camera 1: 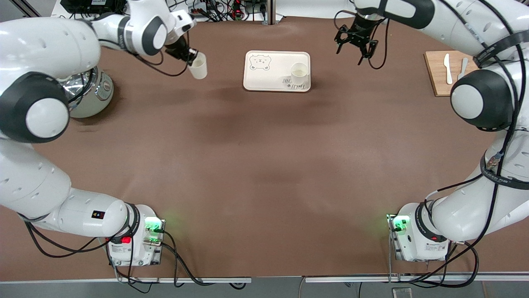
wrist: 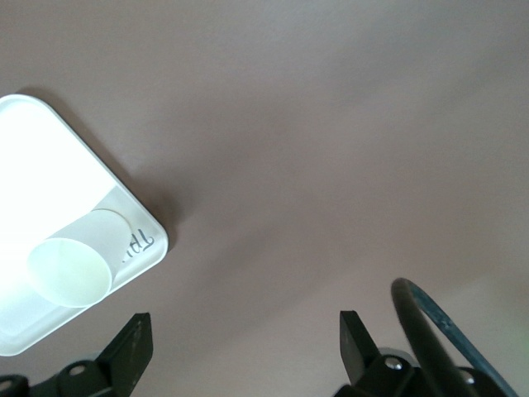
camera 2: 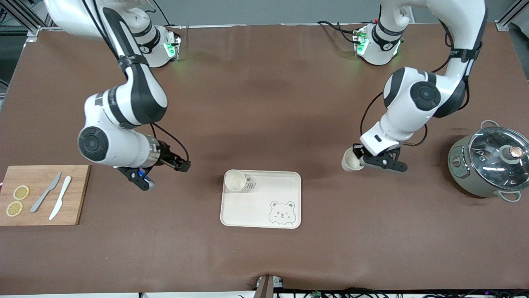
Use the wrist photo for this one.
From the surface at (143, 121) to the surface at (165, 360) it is 326 mm.
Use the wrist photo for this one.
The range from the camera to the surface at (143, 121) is 315 mm.
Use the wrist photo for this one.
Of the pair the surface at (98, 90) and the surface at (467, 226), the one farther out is the surface at (467, 226).
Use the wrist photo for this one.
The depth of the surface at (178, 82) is 302 mm.
